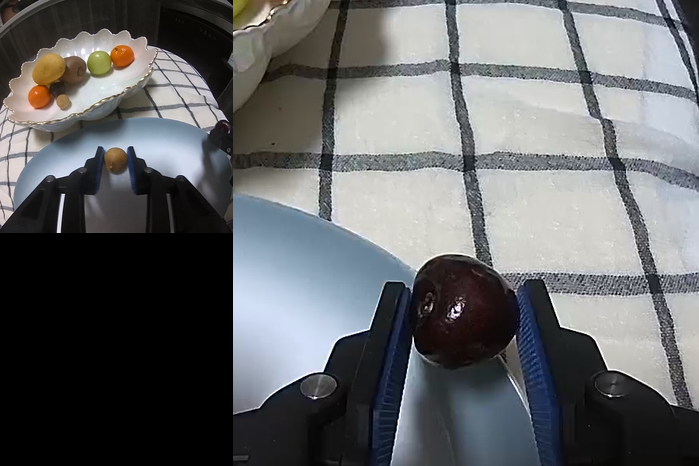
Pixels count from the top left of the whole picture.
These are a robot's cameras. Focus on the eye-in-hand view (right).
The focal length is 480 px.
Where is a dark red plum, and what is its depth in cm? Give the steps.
Location: (465, 323)
Edges: (465, 255), (465, 367)
Apparent span = 367 - 255 = 112 px
Actual span: about 2.7 cm
Depth = focal length * actual span / apparent span = 480 * 2.7 / 112 = 11.6 cm
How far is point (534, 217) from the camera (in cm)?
18.5
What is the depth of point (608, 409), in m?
0.07
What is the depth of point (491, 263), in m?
0.18
